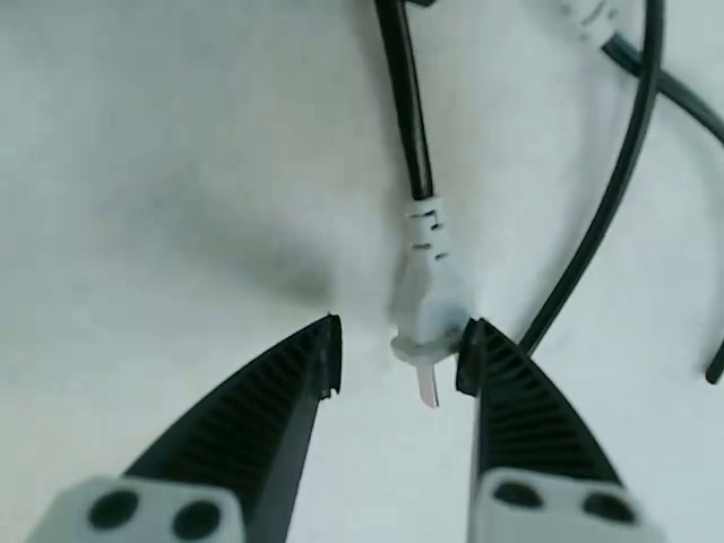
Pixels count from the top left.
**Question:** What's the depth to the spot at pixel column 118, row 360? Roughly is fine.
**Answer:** 14 cm

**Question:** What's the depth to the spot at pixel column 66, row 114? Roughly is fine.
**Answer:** 11 cm

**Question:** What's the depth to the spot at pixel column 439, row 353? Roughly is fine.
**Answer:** 14 cm

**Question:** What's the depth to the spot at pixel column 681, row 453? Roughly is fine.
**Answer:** 19 cm

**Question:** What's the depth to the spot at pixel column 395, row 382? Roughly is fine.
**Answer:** 16 cm

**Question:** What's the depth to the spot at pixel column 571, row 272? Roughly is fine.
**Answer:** 14 cm

